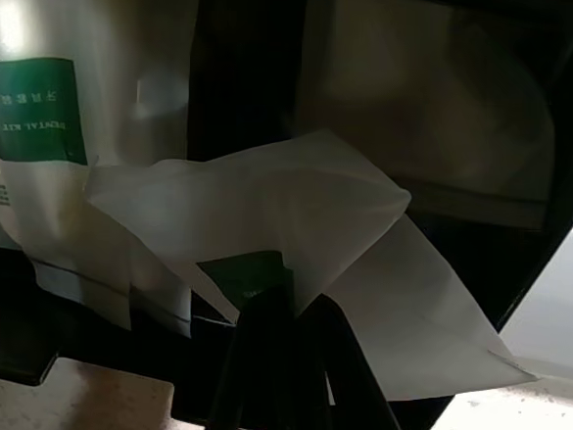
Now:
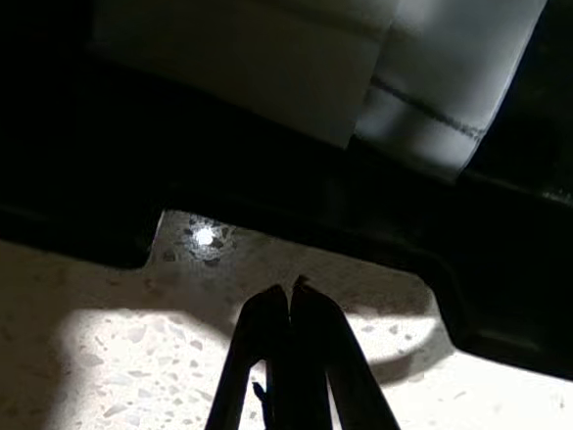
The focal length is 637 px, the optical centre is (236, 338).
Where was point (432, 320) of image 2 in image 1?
hidden
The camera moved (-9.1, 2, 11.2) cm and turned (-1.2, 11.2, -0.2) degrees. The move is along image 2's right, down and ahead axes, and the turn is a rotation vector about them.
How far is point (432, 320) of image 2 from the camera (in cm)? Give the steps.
Same point in image 1: hidden, so can't triangulate
Depth: about 15.3 cm
